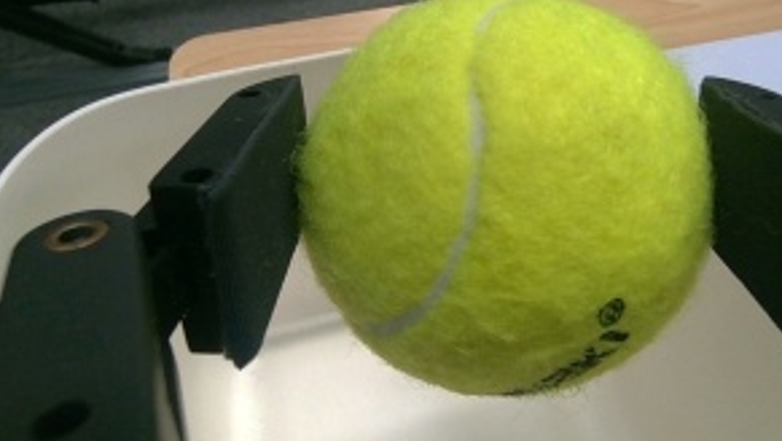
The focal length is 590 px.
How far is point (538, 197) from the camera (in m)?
0.080
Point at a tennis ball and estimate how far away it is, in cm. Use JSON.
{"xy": [503, 168], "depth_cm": 8.0}
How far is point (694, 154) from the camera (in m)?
0.093
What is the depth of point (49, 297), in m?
0.062
